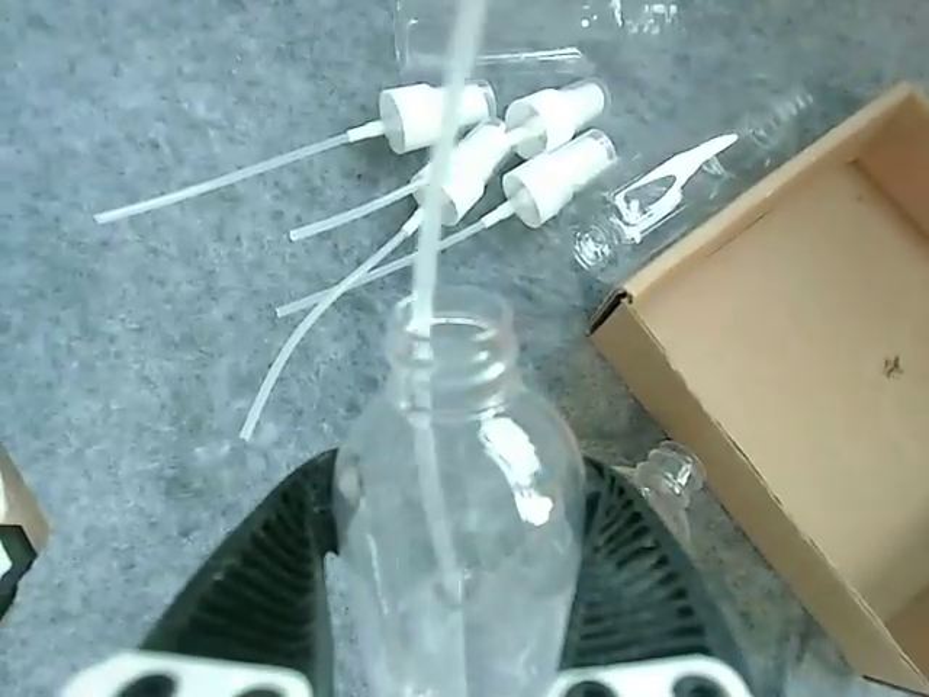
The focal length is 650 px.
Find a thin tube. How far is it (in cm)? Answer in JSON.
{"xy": [411, 224], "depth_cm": 24.4}
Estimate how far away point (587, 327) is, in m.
0.243
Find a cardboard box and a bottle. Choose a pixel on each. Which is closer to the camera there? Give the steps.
Cardboard box: at (770, 340), depth ~ 25.1 cm
Bottle: at (459, 543), depth ~ 10.7 cm
Depths: 10.7 < 25.1
Answer: bottle
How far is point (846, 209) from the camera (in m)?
0.272
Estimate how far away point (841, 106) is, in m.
0.291
